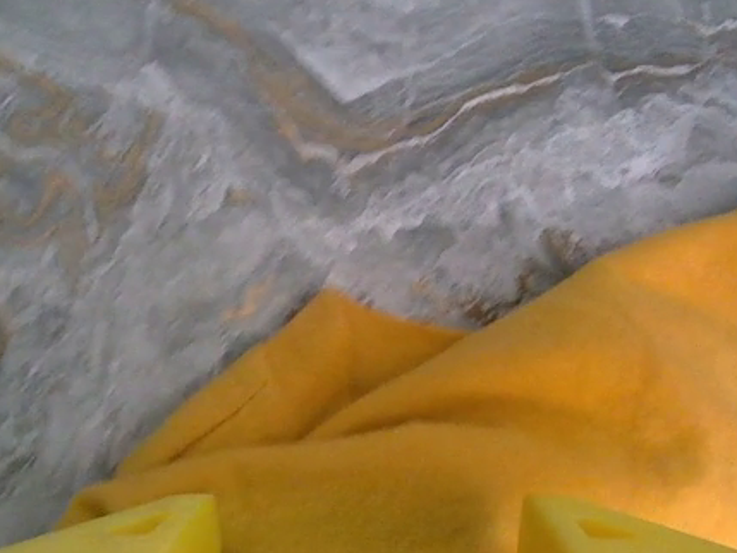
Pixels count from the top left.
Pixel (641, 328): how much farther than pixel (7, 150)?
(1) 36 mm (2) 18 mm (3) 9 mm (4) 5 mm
(1)
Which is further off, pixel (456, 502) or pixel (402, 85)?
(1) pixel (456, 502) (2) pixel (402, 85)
(2)
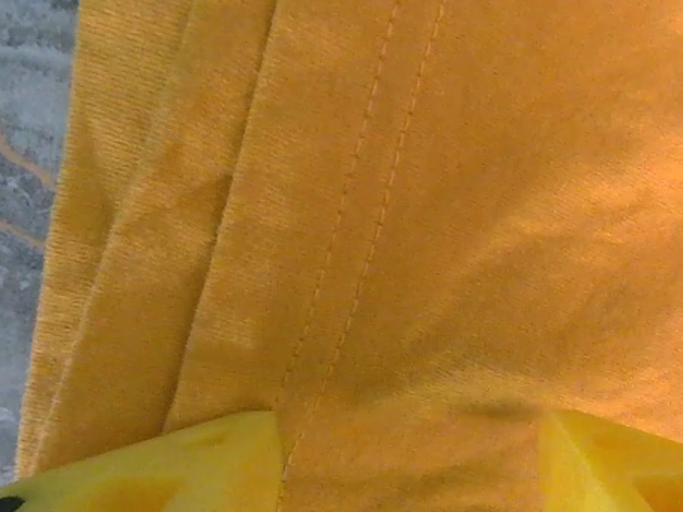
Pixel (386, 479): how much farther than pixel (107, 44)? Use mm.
23 mm
